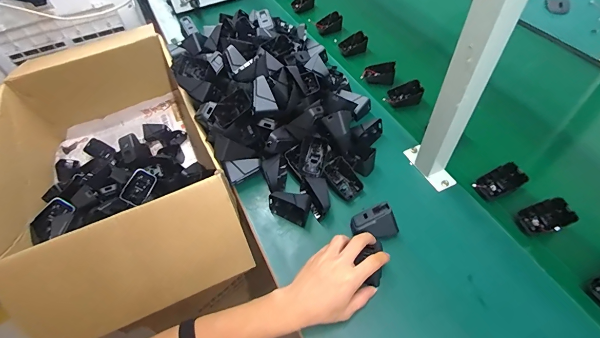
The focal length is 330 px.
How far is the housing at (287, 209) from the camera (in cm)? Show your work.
Edges: (269, 207), (310, 207)
Actual span ≈ 7.2 cm
Span in the image = 310 - 269 = 41 px
Distance from the camera = focal length · actual span / span in the image = 330 · 7.2 / 41 = 58.0 cm
